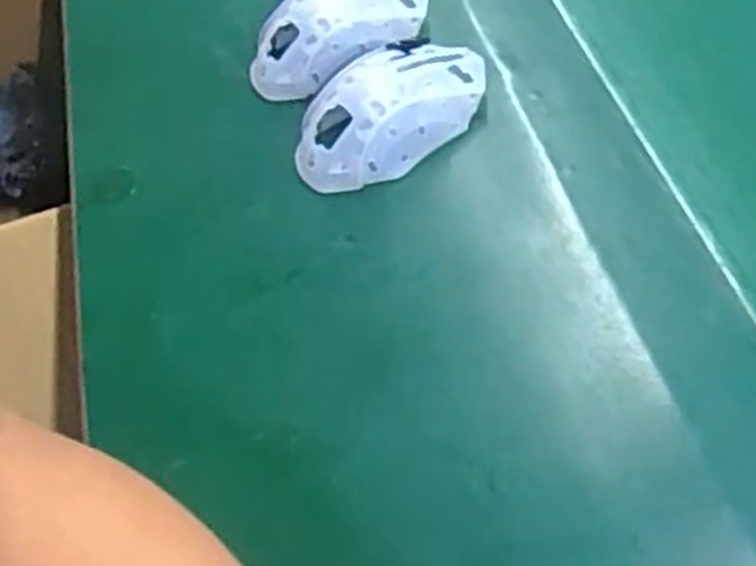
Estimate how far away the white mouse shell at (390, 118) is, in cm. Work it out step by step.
Edge pixels: (301, 179), (476, 52)
Physical size ≈ 11.6 cm
Size in the image = √((476 - 301)² + (179 - 52)²) = 216 px
Focal length ≈ 960 px
Distance = focal length × physical size / size in the image = 960 × 11.6 / 216 = 51.6 cm
